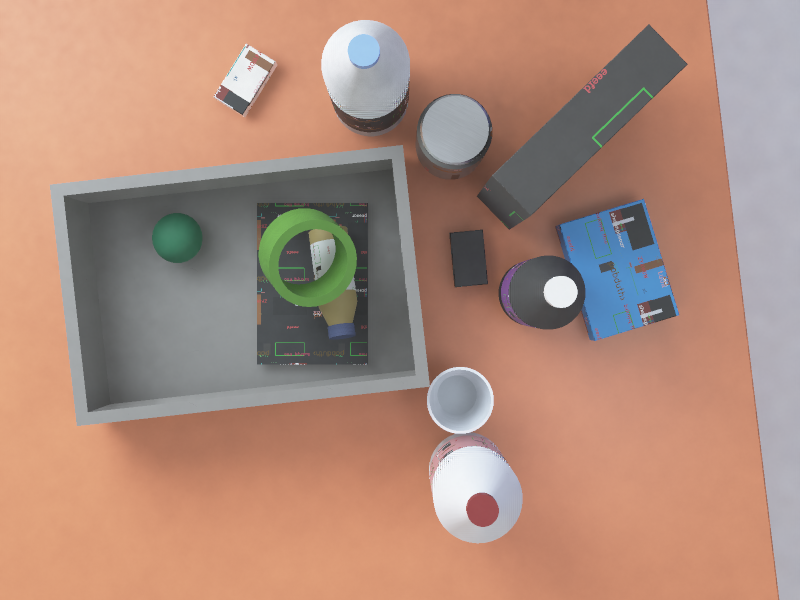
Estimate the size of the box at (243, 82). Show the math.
Actual size ≈ 7.3 cm
Edge pixels: (228, 107), (262, 53)
Apparent size = √((262 − 228)² + (107 − 53)²) = 64 px
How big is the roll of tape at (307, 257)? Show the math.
Actual size ≈ 10.6 cm
Edge pixels: (272, 222), (342, 292)
Apparent size = √((342 − 272)² + (292 − 222)²) = 99 px
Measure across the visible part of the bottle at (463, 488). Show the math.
Actual size ≈ 8.5 cm
Edge pixels: (432, 494), (518, 480)
Apparent size = √((518 − 432)² + (494 − 480)²) = 87 px
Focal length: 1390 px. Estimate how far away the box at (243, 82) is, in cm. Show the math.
Distance from the camera = focal length × actual size / apparent size = 1390 × 7.3 / 64 = 158.5 cm
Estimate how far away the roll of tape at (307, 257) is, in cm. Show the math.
Distance from the camera = focal length × actual size / apparent size = 1390 × 10.6 / 99 = 148.8 cm
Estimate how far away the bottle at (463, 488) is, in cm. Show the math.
Distance from the camera = focal length × actual size / apparent size = 1390 × 8.5 / 87 = 135.8 cm
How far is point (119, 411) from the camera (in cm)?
149.0
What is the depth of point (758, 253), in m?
2.46
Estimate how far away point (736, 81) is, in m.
2.46
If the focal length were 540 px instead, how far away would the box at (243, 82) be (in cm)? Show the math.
Distance from the camera = focal length × actual size / apparent size = 540 × 7.3 / 64 = 61.6 cm
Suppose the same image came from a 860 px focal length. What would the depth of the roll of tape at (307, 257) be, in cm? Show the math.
Distance from the camera = focal length × actual size / apparent size = 860 × 10.6 / 99 = 92.1 cm
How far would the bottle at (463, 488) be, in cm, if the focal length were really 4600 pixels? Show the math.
Distance from the camera = focal length × actual size / apparent size = 4600 × 8.5 / 87 = 449.4 cm
